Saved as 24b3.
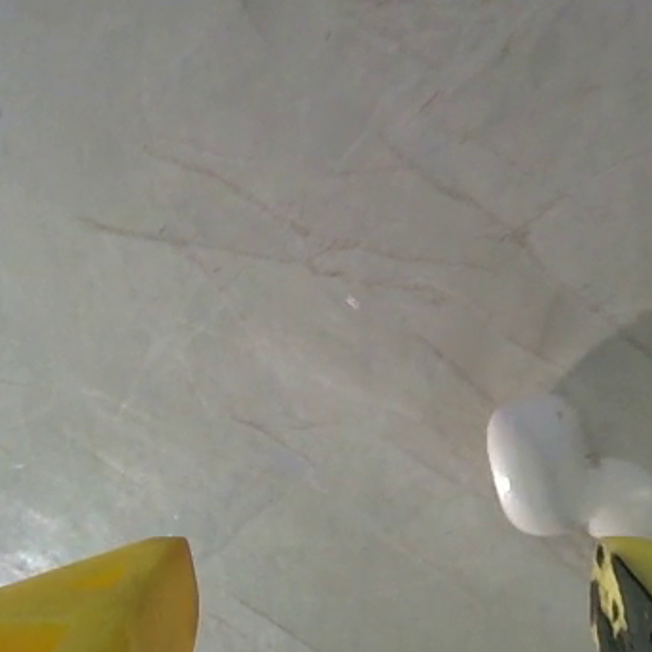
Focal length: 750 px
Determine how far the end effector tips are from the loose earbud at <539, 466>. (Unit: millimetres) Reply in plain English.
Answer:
The distance separating the loose earbud at <539, 466> from the fingertips is 37 millimeters.
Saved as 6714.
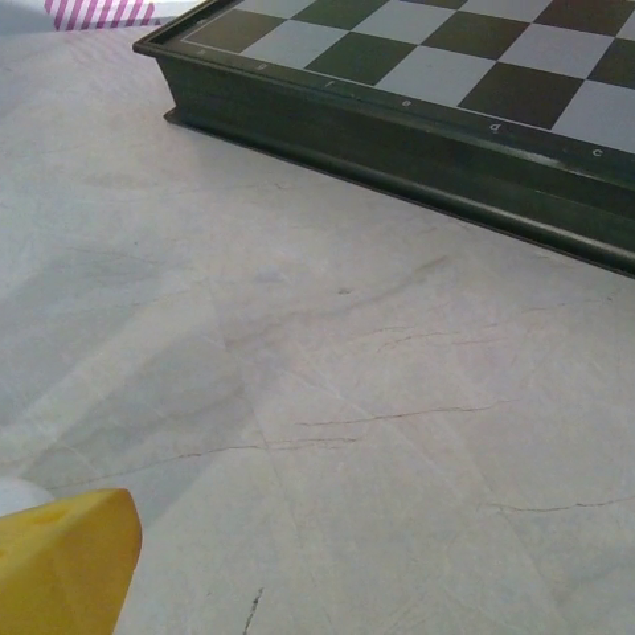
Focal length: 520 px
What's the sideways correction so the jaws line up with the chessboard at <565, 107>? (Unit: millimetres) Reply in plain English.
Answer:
I need to move sideways to line up with the chessboard at <565, 107>, and the move is 68 millimeters right.
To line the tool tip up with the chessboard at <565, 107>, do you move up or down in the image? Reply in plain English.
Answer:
In the wrist camera frame, the gripper points at the chessboard at <565, 107> by going up.
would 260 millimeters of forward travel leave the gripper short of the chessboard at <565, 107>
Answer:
No.
